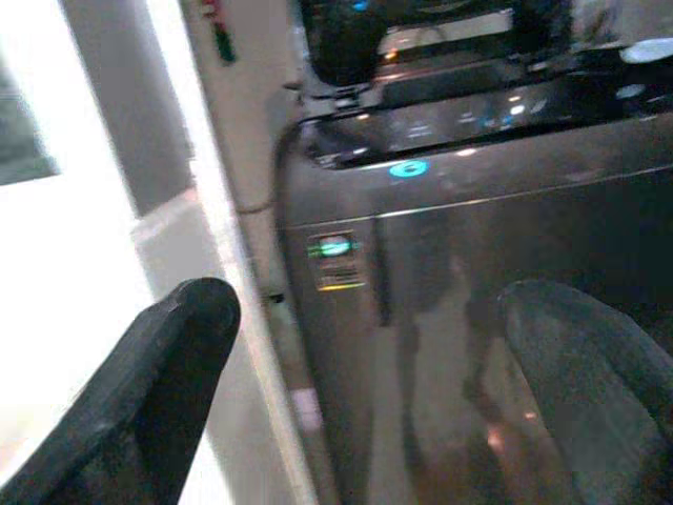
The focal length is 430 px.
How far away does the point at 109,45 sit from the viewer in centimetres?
29.0

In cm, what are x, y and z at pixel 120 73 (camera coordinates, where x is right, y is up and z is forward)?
(-15.4, 12.9, 29.9)

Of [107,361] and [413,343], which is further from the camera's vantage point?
[413,343]

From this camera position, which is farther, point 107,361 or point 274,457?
point 274,457

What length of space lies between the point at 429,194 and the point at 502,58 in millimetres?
497

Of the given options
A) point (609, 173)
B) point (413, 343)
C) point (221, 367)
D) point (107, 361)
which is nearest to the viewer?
point (107, 361)

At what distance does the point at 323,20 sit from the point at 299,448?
26.14 inches

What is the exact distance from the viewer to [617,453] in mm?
65

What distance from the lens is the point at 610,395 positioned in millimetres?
66

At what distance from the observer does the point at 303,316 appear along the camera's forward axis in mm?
491

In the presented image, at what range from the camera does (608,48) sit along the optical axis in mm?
675

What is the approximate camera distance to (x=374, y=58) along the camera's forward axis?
2.473ft

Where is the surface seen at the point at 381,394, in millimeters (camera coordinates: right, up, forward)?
(51, -170, 526)

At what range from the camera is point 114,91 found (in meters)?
0.285

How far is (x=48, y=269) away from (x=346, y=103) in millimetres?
623

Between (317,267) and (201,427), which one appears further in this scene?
(317,267)

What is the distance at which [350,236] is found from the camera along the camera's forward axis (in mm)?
447

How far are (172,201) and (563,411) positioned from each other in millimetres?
325

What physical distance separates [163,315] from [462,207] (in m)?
0.391

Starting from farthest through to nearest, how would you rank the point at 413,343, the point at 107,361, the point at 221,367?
the point at 413,343
the point at 221,367
the point at 107,361

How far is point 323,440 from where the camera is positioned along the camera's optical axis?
1.843 feet

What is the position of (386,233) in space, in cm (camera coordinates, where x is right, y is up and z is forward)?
(4.9, 2.3, 44.3)

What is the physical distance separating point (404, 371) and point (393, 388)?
2.8cm
